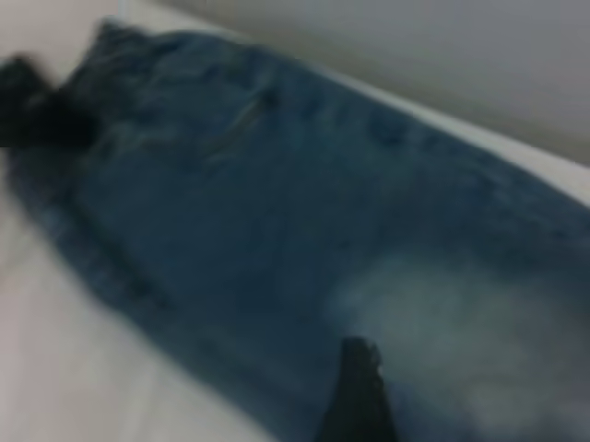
measured depth of the point at (375, 38): 44.4 cm
viewer distance to the point at (542, 309): 31.0 cm
depth excess of the point at (434, 29) over the point at (371, 299): 8.6 cm
the point at (445, 143) distance to camera: 37.3 cm
the point at (498, 59) distance from the point at (371, 299): 20.1 cm
range the point at (542, 309) to the point at (434, 29): 21.6 cm
depth reading for the point at (525, 368): 29.5 cm
camera range to the point at (498, 59): 39.6 cm
